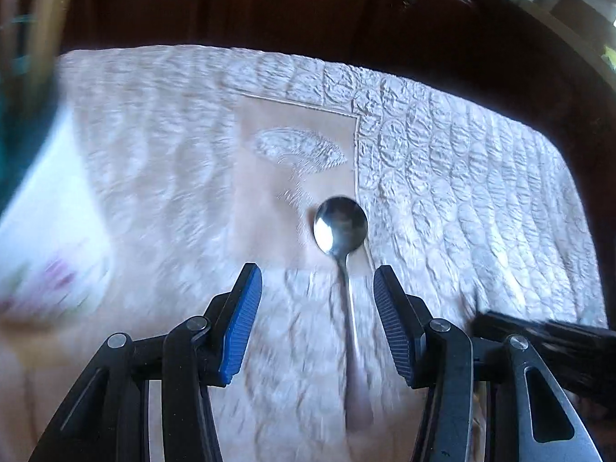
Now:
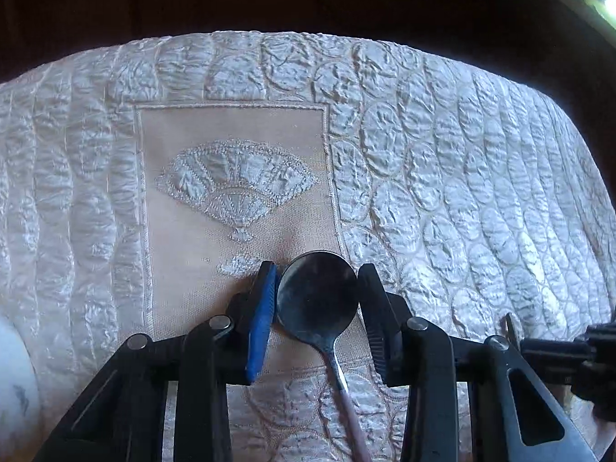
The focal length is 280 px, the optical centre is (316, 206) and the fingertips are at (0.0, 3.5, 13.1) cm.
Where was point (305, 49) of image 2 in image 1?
[350, 77]
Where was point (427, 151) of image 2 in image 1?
[423, 156]
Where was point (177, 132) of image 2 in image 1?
[264, 114]
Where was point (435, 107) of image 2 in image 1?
[433, 127]
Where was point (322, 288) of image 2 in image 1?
[344, 215]
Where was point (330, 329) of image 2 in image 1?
[344, 246]
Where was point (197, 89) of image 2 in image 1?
[281, 91]
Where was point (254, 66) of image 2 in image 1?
[318, 83]
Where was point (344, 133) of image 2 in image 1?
[368, 134]
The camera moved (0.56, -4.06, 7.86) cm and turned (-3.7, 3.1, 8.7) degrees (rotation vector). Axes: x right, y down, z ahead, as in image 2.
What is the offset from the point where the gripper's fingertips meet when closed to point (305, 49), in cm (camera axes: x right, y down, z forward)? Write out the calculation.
Same point in image 1: (350, 77)
Lens distortion: too large to triangulate
Depth by eye ≈ 13.9 cm
Right of the camera ≈ -0.6 cm
Down from the camera ≈ -8.8 cm
Offset = (right, down, depth) - fingertips = (-0.6, -8.8, 13.9) - (0.0, 3.5, 13.1) = (-0.6, -12.3, 0.8) cm
Between the fingers? no
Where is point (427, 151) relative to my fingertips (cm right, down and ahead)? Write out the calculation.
Same point in image 1: (423, 156)
Lens distortion: small
Without the rotation = (423, 156) rotated by (3.7, -3.1, -8.7) degrees = (397, 124)
Disparity in x = 397 - 427 = -30 px
Pixels from centre = 397 - 316 = 81 px
Depth = (focal length · move right - pixels from centre · move ahead) / disparity = (280 · 0.56 - 81 · 7.86) / (-30) = (156.8 - 636.66) / (-30) = -479.86 / (-30) = 16.0 cm
Right of the camera ≈ 6.8 cm
Down from the camera ≈ -3.4 cm
Offset = (right, down, depth) - fingertips = (6.8, -3.4, 16.0) - (0.0, 3.5, 13.1) = (6.8, -6.9, 2.9) cm
Between the fingers? no
